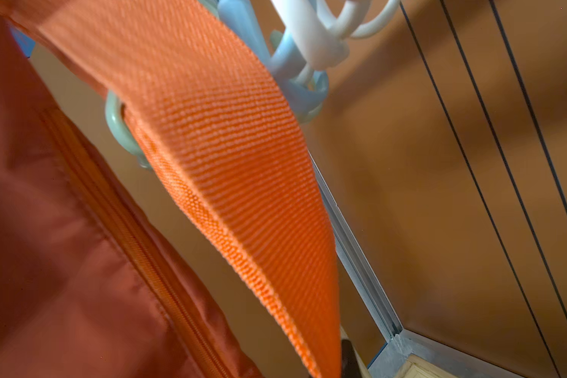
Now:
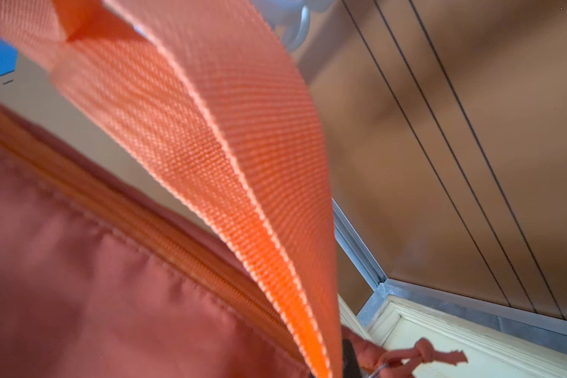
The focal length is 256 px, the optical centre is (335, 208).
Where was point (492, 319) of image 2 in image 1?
out of view
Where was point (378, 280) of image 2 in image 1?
[392, 330]
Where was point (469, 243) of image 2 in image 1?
[523, 310]
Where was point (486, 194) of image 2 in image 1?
[559, 257]
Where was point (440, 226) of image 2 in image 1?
[485, 284]
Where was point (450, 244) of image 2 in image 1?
[496, 306]
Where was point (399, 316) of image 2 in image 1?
out of view
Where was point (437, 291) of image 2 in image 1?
[466, 355]
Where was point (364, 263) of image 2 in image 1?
[380, 308]
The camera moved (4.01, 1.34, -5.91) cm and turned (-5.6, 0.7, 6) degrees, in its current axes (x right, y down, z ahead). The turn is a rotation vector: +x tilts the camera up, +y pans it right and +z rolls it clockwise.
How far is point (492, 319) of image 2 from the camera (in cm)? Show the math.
Same point in image 1: out of view, so can't triangulate
Depth ≈ 43.0 cm
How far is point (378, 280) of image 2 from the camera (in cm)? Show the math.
Same point in image 1: (392, 330)
Lens distortion: small, but non-square pixels can throw off triangulation
Depth ≈ 71.1 cm
